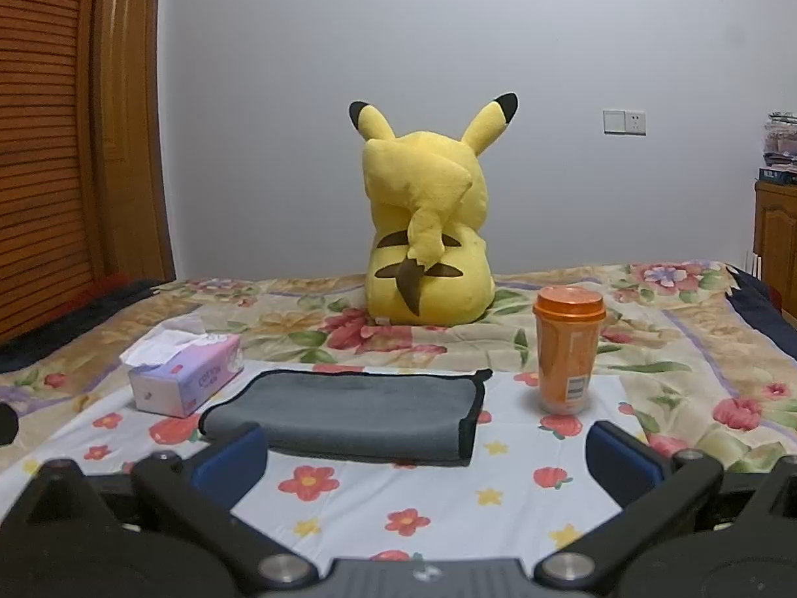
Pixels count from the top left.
(1) Depth to the tissue box near (x=178, y=386), please. Report lengths in inches. A rough figure will do.
Solution: 21 in
(2) Can you estimate how long the orange cup is? Report lengths in inches. A rough figure will do.
Solution: 6 in
(3) narrower than 6 in, the orange cup?
Solution: Yes
(4) What is the Euclidean distance between the grey cloth near (x=326, y=415) and the white strawberry-print cloth near (x=526, y=495)? Report lengths in inches. A rough figure will do.
Solution: 9 in
(5) Give an estimate of the distance between the tissue box near (x=178, y=386) and the orange cup near (x=569, y=315). Report lengths in inches. A rough figure will do.
Solution: 18 in
